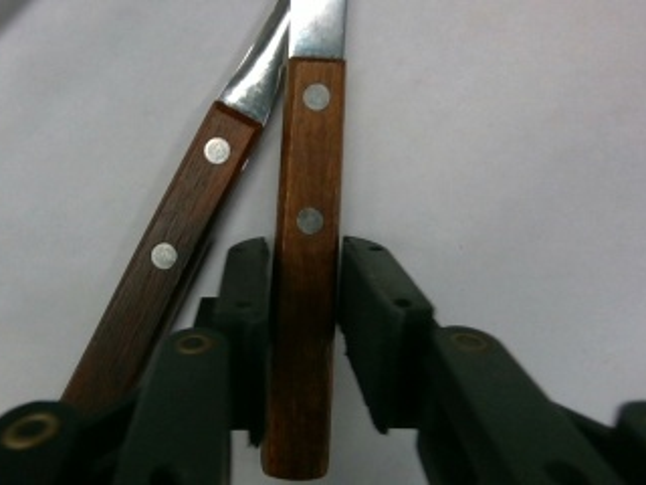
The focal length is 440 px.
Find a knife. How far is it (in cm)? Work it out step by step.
Pixel: (142, 308)
Opposite edges: (165, 196), (213, 221)
Span in the image = sqrt((213 - 165)**2 + (221 - 196)**2) = 54 px
Real span ~ 1.2 cm
Distance from the camera = focal length * real span / span in the image = 440 * 1.2 / 54 = 9.8 cm
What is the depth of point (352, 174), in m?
0.109
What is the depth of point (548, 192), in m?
0.109
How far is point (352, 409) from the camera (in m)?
0.111
